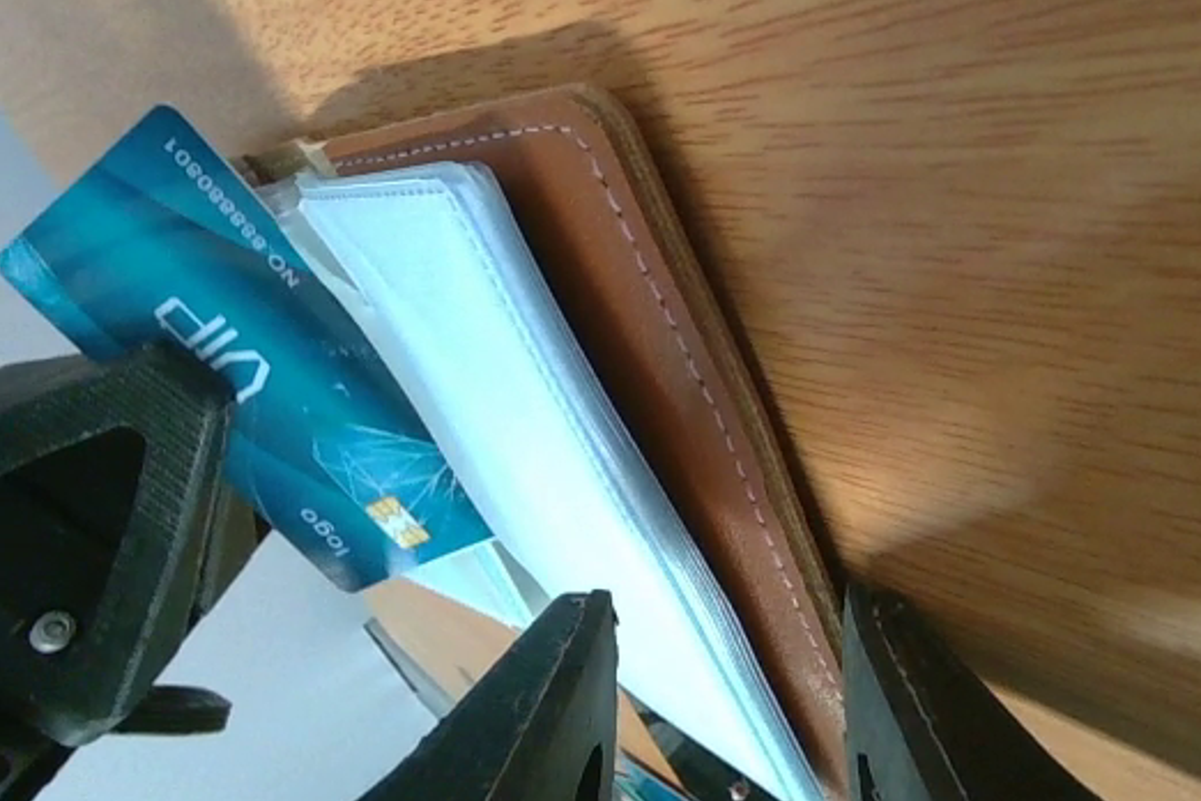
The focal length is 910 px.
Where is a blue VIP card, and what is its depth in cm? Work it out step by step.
Location: (157, 252)
Edge pixels: (79, 181), (433, 556)
Span in the image = √((433 − 79)² + (556 − 181)²) = 516 px
True span ≈ 8.2 cm
Depth = focal length × true span ÷ span in the image = 910 × 8.2 ÷ 516 = 14.5 cm
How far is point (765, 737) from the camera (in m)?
0.111
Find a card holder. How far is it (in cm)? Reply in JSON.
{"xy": [564, 150], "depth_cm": 7.5}
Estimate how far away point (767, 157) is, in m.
0.067
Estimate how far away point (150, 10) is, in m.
0.159
